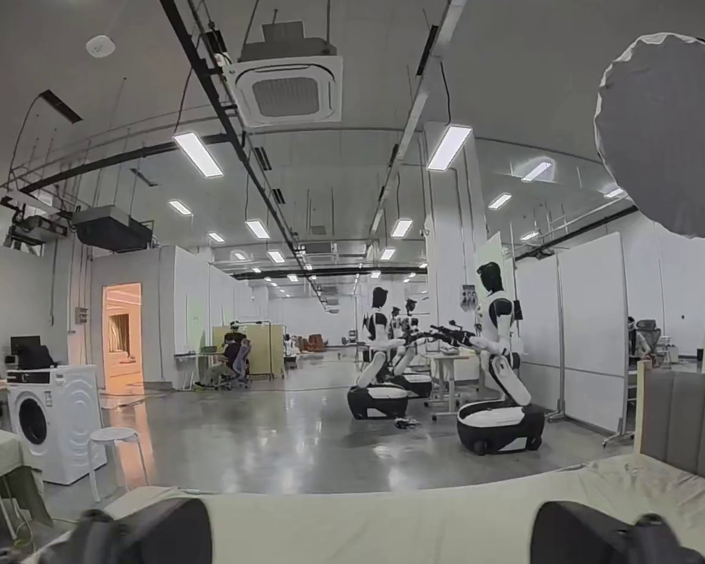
1. depth from camera for the surface at (589,243)
around 2.77 m
2. Am I right that the surface at (227,452) is closer to the camera than the surface at (106,378), or not? Answer yes or no.
yes
3. What's the z-distance of the surface at (317,319) from the camera?
around 8.17 m
